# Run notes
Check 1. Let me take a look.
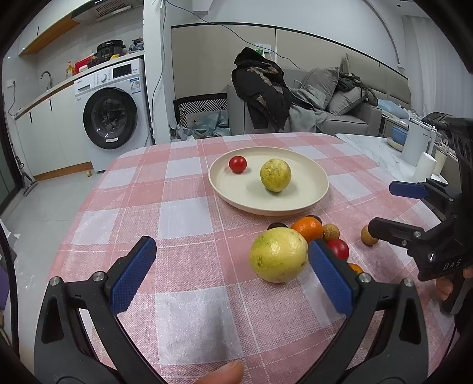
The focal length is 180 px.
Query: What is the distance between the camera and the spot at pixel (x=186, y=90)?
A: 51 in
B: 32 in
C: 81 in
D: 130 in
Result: C
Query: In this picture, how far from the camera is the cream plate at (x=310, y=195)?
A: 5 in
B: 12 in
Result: B
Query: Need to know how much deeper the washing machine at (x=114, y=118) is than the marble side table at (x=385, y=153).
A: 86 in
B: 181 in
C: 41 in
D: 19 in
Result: D
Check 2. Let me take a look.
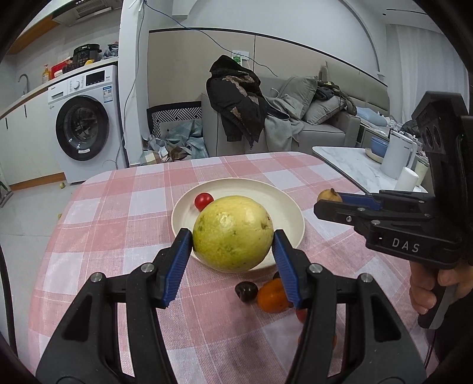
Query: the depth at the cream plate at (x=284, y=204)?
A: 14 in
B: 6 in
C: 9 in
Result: A
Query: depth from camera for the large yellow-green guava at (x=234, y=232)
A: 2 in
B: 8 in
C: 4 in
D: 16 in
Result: C
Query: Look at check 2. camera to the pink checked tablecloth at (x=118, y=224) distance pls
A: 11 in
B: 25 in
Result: A
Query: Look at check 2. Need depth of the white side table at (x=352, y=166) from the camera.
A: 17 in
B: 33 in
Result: B
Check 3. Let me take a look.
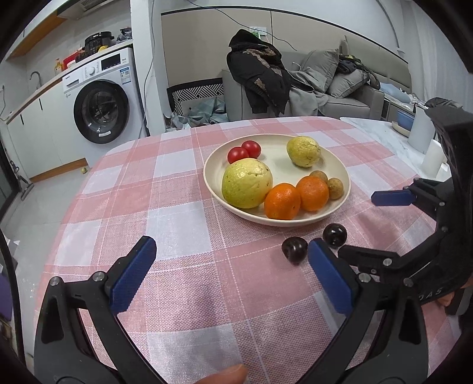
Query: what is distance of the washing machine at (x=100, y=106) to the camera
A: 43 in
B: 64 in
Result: A
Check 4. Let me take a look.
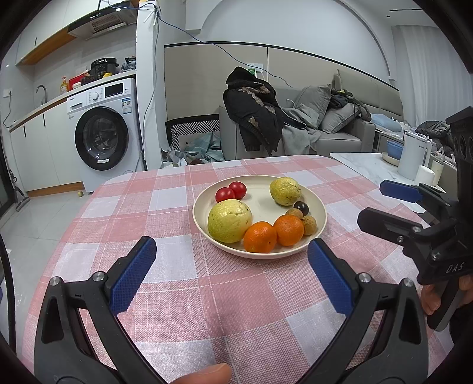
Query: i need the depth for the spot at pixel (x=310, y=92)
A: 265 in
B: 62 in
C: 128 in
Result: B
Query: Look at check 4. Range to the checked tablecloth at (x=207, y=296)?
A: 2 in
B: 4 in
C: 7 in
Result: C
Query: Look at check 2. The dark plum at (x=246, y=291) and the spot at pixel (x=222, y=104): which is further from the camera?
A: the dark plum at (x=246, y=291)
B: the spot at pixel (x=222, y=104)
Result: B
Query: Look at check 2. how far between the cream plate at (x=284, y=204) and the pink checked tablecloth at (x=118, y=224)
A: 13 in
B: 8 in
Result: A
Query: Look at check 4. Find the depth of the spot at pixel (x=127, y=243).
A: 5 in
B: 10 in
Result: B
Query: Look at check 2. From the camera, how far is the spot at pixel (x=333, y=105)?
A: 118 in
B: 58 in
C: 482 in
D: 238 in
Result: B
